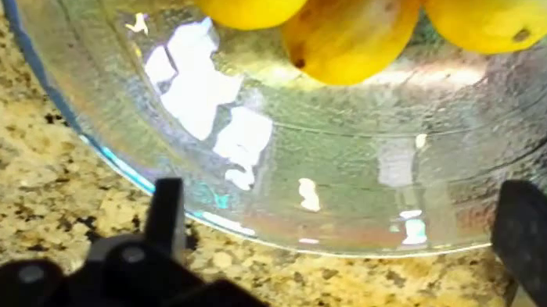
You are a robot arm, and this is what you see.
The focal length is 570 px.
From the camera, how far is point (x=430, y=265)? About 452 millimetres.
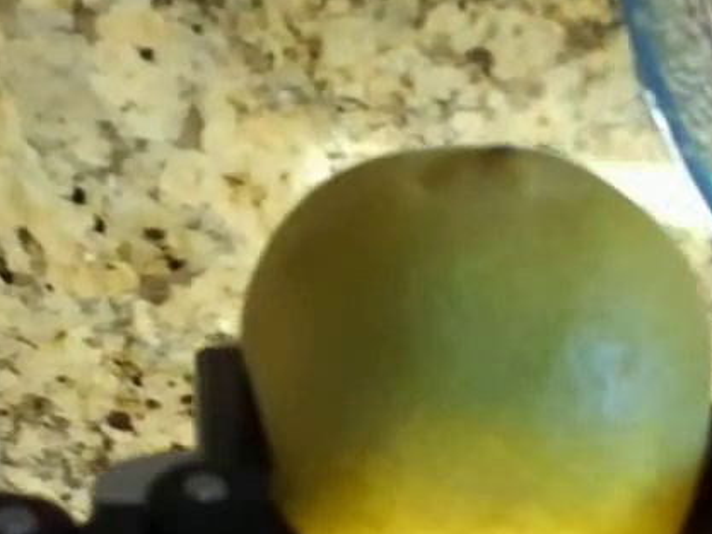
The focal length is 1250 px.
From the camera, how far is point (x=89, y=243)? About 361 millimetres.
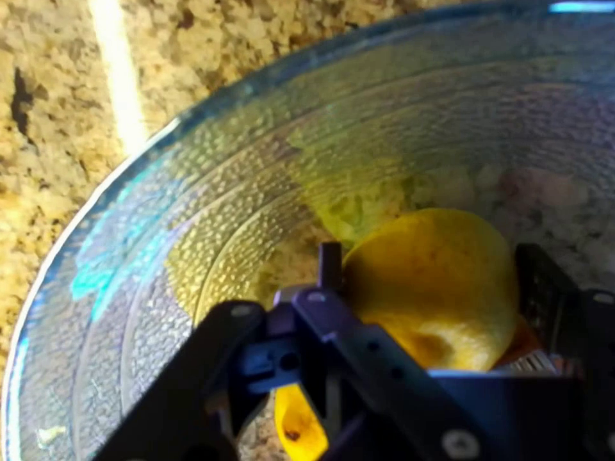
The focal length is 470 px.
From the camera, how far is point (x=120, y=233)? About 123 millimetres.
